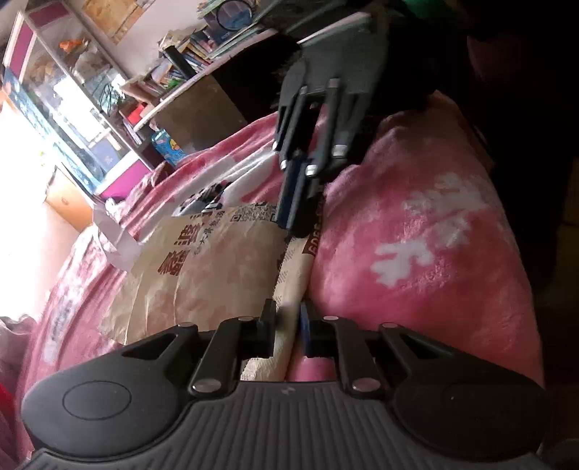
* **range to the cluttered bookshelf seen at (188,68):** 106.0 cm
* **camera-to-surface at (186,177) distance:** 40.4 cm
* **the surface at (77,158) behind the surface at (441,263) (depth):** 140.4 cm
